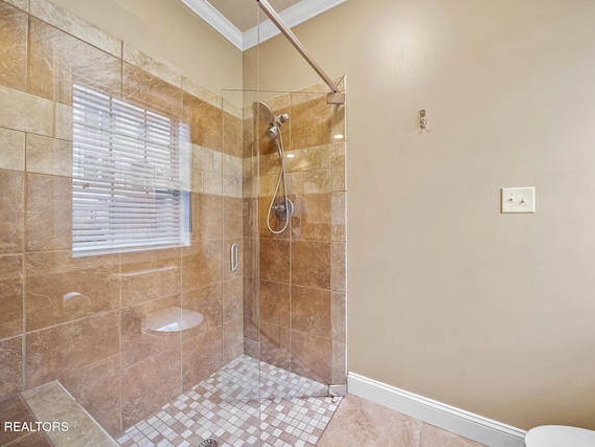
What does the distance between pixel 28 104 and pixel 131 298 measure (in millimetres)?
917

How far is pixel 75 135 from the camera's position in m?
1.11

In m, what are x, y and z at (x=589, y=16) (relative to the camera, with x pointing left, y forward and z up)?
(-1.18, 0.92, 0.84)

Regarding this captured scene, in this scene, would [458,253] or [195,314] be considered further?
[195,314]

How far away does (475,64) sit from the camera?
113 centimetres

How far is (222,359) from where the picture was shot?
1713mm

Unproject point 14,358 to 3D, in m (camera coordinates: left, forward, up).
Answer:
(1.05, 0.96, -0.50)

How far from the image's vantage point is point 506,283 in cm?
108

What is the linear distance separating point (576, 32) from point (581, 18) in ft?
0.19

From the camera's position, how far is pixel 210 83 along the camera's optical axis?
1683 mm

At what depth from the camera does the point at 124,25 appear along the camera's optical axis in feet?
4.16

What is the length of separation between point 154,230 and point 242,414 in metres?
1.12

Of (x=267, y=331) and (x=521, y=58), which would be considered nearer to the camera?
(x=521, y=58)

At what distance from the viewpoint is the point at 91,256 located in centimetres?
116

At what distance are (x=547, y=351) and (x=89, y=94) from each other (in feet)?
7.68

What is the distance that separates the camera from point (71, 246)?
110cm

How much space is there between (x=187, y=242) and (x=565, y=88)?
2025mm

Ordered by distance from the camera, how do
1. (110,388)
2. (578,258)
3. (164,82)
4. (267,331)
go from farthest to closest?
(267,331) → (164,82) → (110,388) → (578,258)

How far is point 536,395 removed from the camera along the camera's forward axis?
1030mm

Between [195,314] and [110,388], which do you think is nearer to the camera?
[110,388]

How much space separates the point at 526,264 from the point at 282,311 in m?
1.39

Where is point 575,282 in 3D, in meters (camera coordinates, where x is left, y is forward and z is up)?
(-1.17, 0.96, -0.25)

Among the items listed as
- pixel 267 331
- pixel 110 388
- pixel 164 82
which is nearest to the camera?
pixel 110 388
